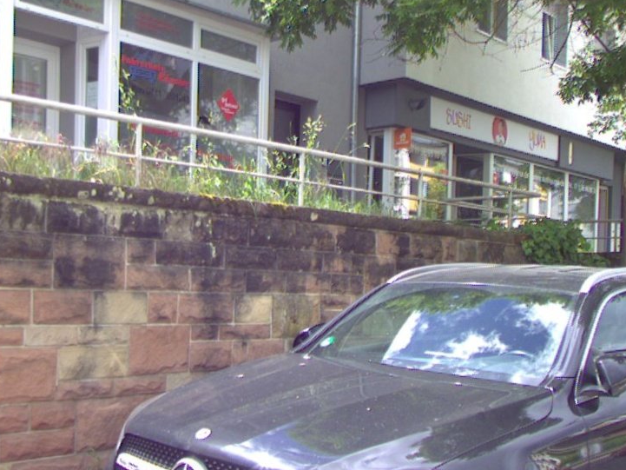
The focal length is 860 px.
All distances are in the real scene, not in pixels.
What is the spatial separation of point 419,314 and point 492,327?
0.44m

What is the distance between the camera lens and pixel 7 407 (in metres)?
4.53

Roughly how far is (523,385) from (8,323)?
8.79 ft

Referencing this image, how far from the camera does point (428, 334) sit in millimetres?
5669

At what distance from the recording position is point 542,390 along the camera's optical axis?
3705mm

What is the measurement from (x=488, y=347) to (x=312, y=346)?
121 cm

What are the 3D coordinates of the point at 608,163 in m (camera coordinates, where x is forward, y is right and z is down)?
(20.33, 6.38, -1.45)

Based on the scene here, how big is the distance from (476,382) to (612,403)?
0.61 meters

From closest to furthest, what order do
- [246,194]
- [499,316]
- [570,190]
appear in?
[499,316] < [246,194] < [570,190]

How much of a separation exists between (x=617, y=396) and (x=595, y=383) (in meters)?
0.15

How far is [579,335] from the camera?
4.08 meters

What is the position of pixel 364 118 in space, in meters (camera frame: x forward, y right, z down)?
(14.21, 0.76, -1.77)

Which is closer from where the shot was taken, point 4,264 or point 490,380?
point 490,380

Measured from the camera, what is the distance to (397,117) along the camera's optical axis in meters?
13.9

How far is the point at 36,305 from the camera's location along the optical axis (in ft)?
15.4

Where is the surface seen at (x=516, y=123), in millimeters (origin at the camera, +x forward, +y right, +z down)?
(17021, 3711, -1963)

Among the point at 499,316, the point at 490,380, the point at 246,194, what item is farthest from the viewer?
the point at 246,194

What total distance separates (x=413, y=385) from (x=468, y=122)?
1252cm

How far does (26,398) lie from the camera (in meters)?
4.64

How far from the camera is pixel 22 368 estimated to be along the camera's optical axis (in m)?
4.60

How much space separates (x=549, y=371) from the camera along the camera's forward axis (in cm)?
392

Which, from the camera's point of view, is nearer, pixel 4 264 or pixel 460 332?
pixel 4 264
